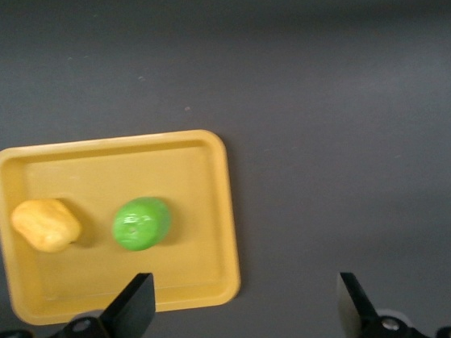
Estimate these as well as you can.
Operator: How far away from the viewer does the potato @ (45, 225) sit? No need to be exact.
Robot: 418 mm
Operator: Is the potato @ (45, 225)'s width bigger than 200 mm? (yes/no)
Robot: no
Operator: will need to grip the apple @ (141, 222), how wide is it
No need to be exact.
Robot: 76 mm
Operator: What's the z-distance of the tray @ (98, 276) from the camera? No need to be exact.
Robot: 477 mm
